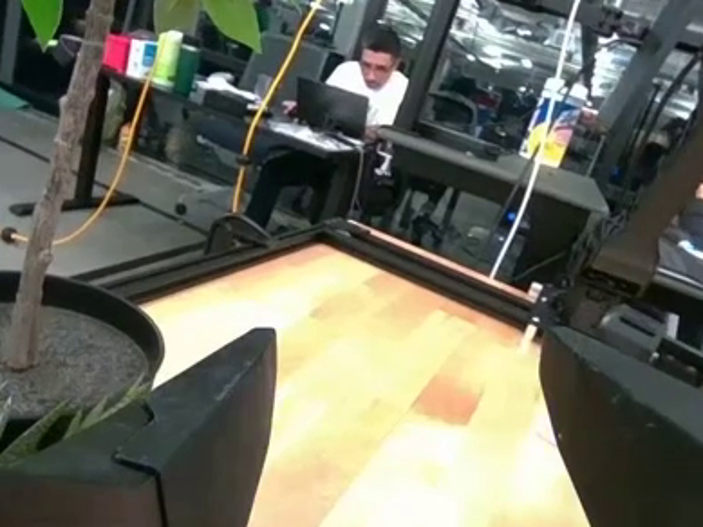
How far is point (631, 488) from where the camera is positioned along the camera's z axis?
78 mm

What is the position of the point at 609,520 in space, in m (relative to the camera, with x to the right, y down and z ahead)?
(0.036, 0.036, 0.082)

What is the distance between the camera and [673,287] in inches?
38.50

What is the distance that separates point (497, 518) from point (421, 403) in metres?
0.12

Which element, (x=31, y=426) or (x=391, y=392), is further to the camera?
(x=391, y=392)

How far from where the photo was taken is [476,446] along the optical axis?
45.9cm

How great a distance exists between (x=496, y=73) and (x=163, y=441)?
3139 millimetres

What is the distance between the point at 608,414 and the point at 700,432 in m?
0.02

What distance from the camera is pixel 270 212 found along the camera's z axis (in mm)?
2246

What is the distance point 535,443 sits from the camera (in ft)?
1.62

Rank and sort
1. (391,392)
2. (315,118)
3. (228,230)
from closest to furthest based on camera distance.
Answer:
(391,392) → (228,230) → (315,118)

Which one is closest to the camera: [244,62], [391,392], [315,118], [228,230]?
[391,392]

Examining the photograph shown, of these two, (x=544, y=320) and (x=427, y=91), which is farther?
(x=427, y=91)

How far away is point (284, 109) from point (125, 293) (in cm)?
184.1

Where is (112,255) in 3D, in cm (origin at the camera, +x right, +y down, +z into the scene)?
(-86.0, -3.0, 209.9)

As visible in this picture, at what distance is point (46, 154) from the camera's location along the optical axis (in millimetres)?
2834

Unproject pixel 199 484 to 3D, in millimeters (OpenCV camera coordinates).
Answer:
(-18, 26, 69)

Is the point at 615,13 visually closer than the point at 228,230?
No

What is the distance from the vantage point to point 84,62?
21.0 cm

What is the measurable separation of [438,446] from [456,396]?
8.9 centimetres

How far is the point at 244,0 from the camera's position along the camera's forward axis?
0.25 meters

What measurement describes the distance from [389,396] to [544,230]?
2.118ft

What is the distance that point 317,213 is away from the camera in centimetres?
221.5
